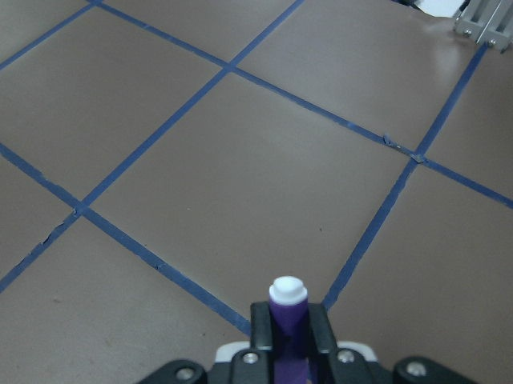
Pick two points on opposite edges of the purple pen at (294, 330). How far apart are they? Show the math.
Physical span ≈ 1.1 cm
Edges: (276, 330), (307, 330)
Span in the image = 307 − 276 = 31 px
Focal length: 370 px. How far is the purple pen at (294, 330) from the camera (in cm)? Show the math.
Depth = focal length × physical span ÷ span in the image = 370 × 1.1 ÷ 31 = 13.1 cm
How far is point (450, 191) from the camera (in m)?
0.368
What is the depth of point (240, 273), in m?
0.328
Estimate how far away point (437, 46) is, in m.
0.476
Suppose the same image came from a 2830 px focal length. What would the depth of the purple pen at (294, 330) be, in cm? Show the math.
Depth = focal length × physical span ÷ span in the image = 2830 × 1.1 ÷ 31 = 100.4 cm
